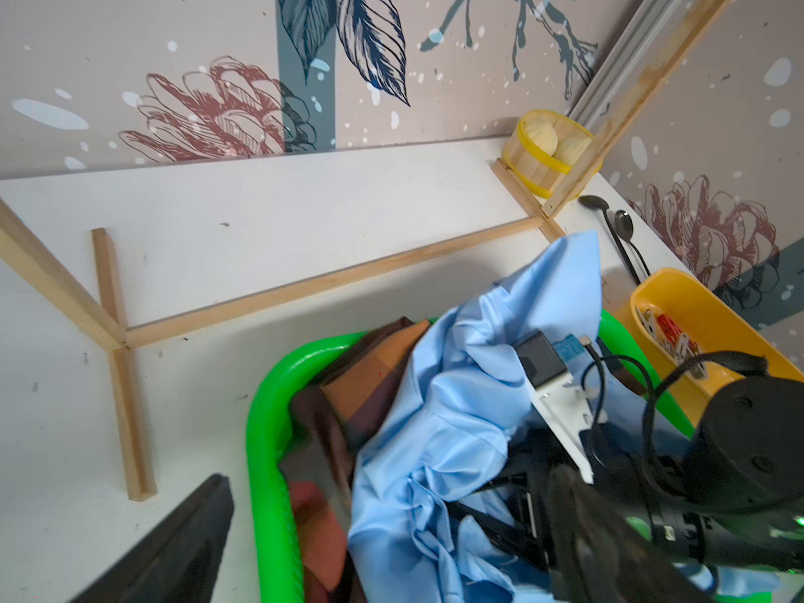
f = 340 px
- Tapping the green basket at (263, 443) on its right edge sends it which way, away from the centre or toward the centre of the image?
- away from the centre
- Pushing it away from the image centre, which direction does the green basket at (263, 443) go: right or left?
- left
